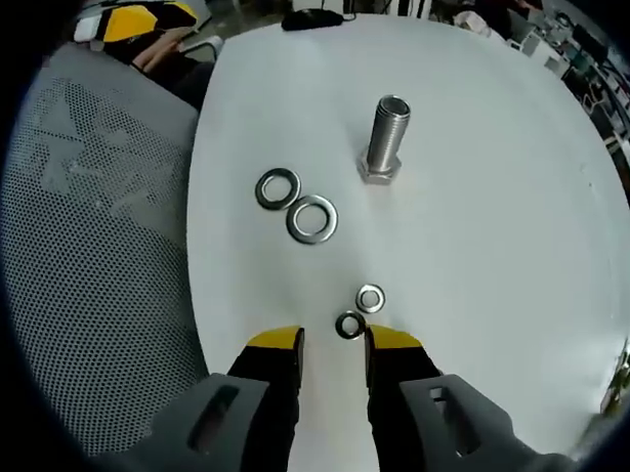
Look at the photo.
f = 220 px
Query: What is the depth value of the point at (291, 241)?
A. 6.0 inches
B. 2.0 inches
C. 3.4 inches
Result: A
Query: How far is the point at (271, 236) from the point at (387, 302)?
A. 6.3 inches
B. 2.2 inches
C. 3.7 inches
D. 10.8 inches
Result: C
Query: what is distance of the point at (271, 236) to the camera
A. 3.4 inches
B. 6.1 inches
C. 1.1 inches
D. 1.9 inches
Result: B
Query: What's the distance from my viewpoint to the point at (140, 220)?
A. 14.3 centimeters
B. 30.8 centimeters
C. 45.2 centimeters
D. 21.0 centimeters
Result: A
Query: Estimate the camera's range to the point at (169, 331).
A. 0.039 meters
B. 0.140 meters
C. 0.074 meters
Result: B
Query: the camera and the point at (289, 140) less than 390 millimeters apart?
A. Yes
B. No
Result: A
